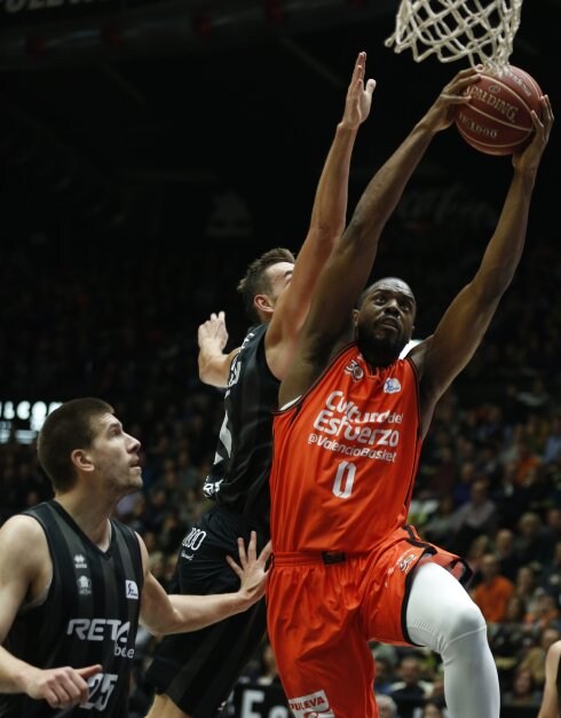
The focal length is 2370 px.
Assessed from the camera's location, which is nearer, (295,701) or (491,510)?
(295,701)

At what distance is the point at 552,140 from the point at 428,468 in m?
10.3

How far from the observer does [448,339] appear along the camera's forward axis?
9.17 metres

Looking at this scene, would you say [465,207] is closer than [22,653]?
No

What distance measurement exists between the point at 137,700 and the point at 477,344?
1048 centimetres

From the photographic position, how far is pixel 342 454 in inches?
348

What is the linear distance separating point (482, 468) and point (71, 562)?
18534 millimetres

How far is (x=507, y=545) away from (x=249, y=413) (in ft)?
42.1

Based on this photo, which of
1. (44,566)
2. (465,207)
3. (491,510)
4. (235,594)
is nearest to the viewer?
(44,566)

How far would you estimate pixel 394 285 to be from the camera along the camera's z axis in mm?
9065

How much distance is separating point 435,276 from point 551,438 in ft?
38.9

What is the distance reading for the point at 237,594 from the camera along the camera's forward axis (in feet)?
30.7

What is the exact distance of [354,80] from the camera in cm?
937

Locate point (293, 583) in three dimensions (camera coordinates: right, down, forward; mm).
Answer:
(49, 843, 8906)

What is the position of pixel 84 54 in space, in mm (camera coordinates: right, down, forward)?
(-2706, -4197, 32654)

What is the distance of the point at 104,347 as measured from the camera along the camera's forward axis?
42087 millimetres

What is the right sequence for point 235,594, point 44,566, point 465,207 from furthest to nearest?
point 465,207
point 235,594
point 44,566

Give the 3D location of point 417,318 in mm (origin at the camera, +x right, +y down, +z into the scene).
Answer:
(2057, -602, 35626)

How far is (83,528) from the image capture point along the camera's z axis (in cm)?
834

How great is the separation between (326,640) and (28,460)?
26614 mm

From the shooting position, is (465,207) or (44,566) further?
(465,207)

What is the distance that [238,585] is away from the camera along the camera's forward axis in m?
9.96

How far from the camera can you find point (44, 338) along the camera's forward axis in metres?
43.6
